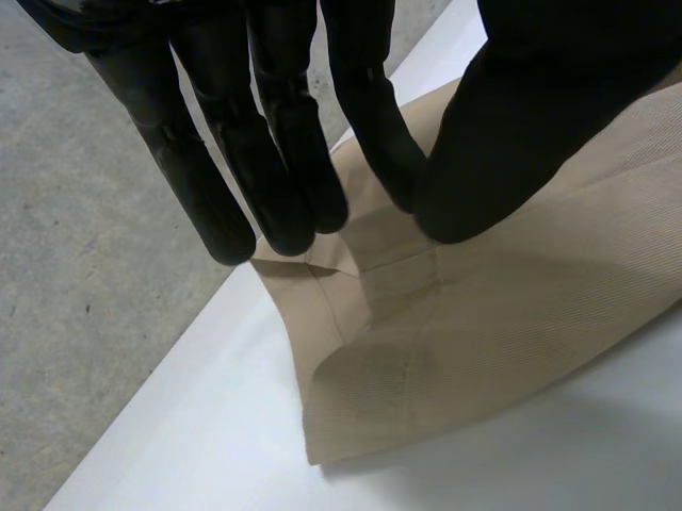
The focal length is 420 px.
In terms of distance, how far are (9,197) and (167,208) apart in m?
0.152

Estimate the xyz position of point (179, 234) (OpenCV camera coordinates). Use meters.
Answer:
(-0.197, -0.030, 0.506)

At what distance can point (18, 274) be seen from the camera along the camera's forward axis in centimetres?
42.6

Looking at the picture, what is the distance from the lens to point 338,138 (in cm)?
61.7

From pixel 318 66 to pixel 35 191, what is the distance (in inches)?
15.49

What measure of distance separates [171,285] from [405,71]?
0.451 meters

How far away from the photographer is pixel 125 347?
0.474 m

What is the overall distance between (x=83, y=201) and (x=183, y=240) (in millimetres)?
113

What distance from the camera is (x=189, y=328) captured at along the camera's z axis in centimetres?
49.9

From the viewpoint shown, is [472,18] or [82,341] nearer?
[82,341]

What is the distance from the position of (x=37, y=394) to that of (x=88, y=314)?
0.093m

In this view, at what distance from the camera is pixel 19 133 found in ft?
1.406

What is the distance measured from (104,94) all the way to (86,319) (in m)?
0.254

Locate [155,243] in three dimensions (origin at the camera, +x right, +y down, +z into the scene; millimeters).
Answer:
(-221, -19, 492)

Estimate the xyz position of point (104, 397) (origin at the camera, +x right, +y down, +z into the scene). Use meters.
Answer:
(-0.264, 0.155, 0.463)

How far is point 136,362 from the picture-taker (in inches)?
18.88

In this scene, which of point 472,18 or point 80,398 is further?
point 472,18

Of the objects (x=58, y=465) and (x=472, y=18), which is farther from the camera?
(x=472, y=18)

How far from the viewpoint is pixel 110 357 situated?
0.466 meters

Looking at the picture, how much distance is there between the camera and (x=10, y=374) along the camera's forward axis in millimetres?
421

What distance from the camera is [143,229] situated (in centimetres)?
48.6
